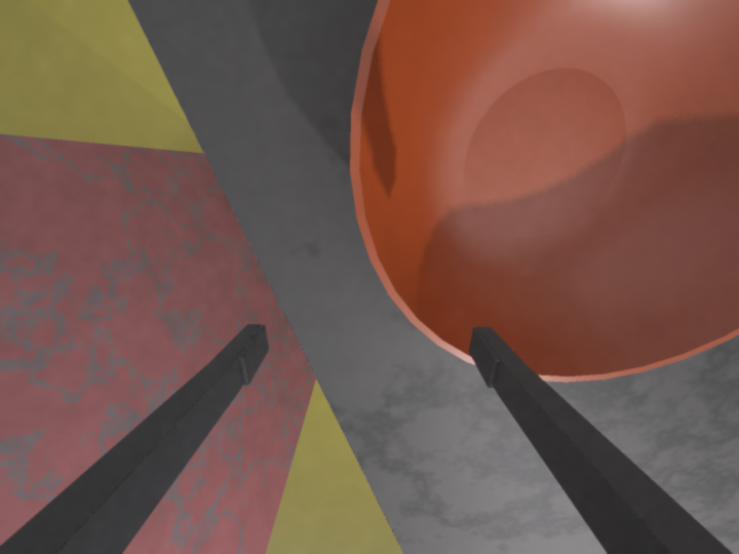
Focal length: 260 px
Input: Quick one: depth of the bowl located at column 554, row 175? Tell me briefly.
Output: Looks like 0.128 m.
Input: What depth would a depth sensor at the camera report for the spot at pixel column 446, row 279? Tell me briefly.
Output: The spot at pixel column 446, row 279 sits about 0.128 m away.
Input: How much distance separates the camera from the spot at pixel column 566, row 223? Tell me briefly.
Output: Roughly 0.136 m.
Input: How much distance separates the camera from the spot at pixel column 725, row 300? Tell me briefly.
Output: I'd say 0.106 m.
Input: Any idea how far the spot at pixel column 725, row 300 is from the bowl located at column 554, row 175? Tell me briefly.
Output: The distance is about 0.084 m.
